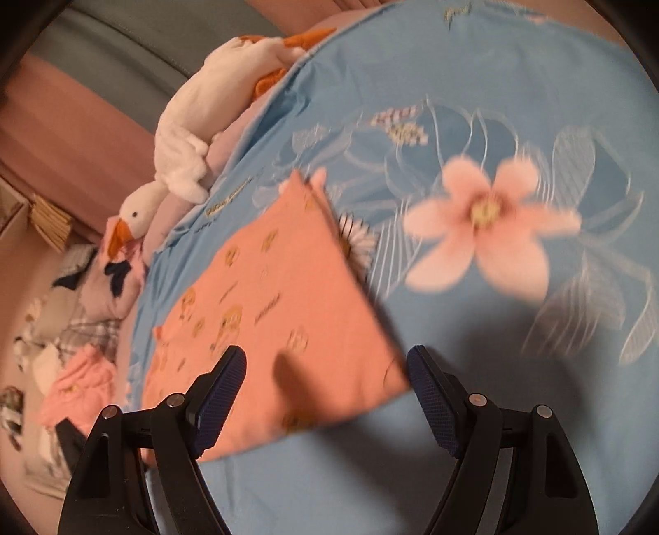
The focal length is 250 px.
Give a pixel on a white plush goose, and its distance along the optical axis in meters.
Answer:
(193,136), 0.473 meters

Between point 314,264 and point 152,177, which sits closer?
point 314,264

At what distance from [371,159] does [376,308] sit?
0.463ft

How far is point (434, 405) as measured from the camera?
0.260 ft

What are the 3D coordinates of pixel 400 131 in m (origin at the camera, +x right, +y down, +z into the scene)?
(0.067, -0.142, 0.199)

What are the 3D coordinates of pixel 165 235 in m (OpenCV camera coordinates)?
(-0.439, -0.130, 0.577)

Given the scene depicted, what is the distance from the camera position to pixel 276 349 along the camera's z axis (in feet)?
0.545

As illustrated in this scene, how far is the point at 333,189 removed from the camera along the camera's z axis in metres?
0.226

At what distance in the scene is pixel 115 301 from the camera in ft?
2.349

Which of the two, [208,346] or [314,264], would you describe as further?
[208,346]

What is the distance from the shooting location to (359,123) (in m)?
0.252

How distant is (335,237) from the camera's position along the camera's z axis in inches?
7.28

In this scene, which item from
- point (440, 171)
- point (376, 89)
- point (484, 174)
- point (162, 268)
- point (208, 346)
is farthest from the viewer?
point (162, 268)

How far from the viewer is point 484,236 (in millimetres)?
118

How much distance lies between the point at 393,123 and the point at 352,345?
0.214m

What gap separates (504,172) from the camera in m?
0.121

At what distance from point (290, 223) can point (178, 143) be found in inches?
18.96

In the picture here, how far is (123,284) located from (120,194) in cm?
85.0
